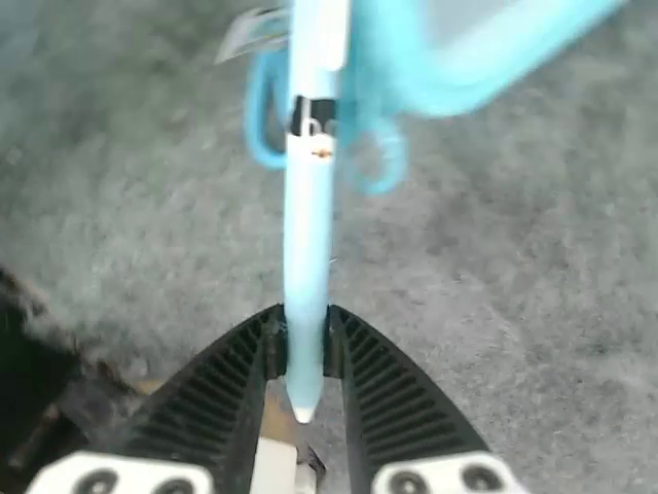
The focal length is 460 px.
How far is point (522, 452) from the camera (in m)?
0.261
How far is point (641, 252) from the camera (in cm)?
21.4
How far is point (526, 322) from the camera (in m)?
0.227
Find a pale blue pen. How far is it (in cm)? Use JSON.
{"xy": [319, 21], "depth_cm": 9.7}
